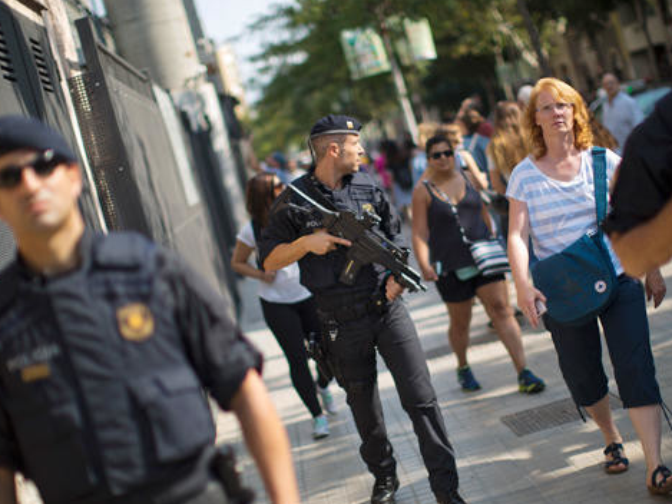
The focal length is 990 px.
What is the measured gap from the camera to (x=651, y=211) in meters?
2.95

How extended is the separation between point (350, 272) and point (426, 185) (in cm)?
267

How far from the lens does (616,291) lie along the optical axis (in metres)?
4.72

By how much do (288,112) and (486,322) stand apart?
26.5m

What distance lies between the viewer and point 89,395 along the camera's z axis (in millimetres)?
2352

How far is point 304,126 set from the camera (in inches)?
1446

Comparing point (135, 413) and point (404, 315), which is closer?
point (135, 413)

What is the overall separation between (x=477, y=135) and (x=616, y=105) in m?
2.61

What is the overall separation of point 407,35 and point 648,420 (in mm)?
19958

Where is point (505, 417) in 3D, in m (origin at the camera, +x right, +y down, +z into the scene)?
(1.15, 1.13, 6.68)

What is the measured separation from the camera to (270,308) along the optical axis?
24.4 ft

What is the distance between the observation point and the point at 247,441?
252cm

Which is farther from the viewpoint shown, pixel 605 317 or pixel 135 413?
pixel 605 317

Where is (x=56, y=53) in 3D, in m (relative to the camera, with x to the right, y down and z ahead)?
(-2.11, -1.50, 7.53)

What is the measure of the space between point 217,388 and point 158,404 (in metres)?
0.20

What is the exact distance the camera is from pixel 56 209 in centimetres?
240

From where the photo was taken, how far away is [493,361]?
27.6 ft

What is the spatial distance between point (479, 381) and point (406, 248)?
112 inches

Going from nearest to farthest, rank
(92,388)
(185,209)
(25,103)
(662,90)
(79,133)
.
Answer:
(92,388) < (25,103) < (79,133) < (185,209) < (662,90)

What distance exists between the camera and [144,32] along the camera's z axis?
14.8 metres

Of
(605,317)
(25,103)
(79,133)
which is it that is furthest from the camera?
(79,133)

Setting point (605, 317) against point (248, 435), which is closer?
point (248, 435)

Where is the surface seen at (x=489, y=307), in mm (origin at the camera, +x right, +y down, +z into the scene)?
(1176, 423, 7520)
